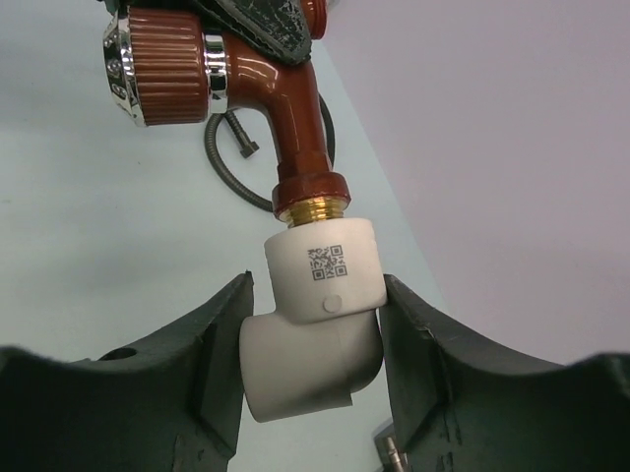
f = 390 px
- How wide is the white elbow fitting, for grasping purposes?
1) 0.079 metres
2) 0.043 metres
- 2) 0.043 metres
